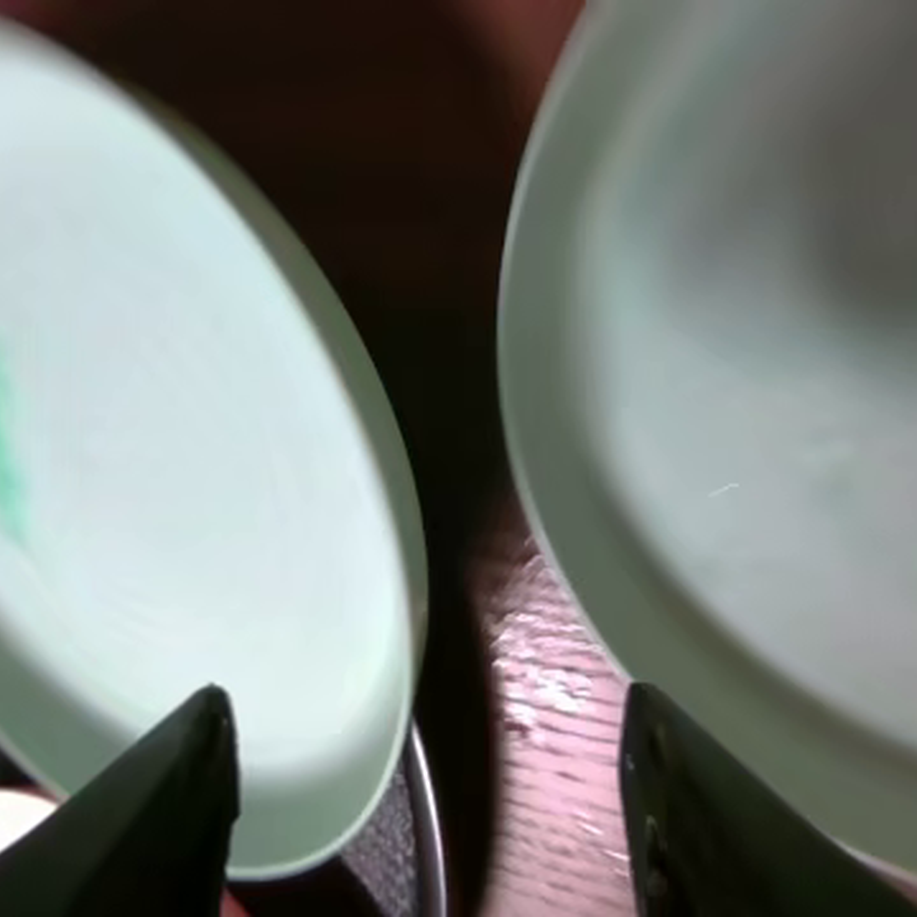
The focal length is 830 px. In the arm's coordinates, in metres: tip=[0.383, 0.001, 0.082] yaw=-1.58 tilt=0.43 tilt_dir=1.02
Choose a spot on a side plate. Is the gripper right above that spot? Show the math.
Side plate: at (882, 434)
Where the gripper would land: (563, 550)
Gap right in the picture ≈ 0.055 m
Gap up in the picture ≈ 0.028 m
Picture right, in the arm's axes = (cos(yaw), sin(yaw)) = (cos(-1.58), sin(-1.58)) = (-0.009, -1.000)
Picture up, in the arm's axes = (-sin(yaw), cos(yaw)) = (1.000, -0.009)
Move = gap right * picture right + gap up * picture up = 0.055 * (-0.009, -1.000) + 0.028 * (1.000, -0.009) = (0.028, -0.055) m
Target = tip + move = (0.383, 0.001) + (0.028, -0.055) = (0.411, -0.054) m
Length of the move = sqrt(0.028^2 + (-0.055)^2) = 0.062 m
Lined up (within 0.02 m)? 0.062 >= 0.02, so no
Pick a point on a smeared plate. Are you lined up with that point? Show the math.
Smeared plate: at (92, 510)
Where the gripper would land: (563, 550)
Gap right in the picture ≈ -0.131 m
Gap up in the picture ≈ -0.009 m, after correcting for the viewing angle (in raw pixels, the point is above the landing spot)
Picture right, in the arm's axes = (cos(yaw), sin(yaw)) = (cos(-1.58), sin(-1.58)) = (-0.009, -1.000)
Picture up, in the arm's axes = (-sin(yaw), cos(yaw)) = (1.000, -0.009)
Move = gap right * picture right + gap up * picture up = -0.131 * (-0.009, -1.000) + (-0.009) * (1.000, -0.009) = (-0.008, 0.131) m
Target = tip + move = (0.383, 0.001) + (-0.008, 0.131) = (0.375, 0.132) m
Length of the move = sqrt((-0.008)^2 + 0.131^2) = 0.131 m
Lined up (within 0.02 m)? 0.131 >= 0.02, so no
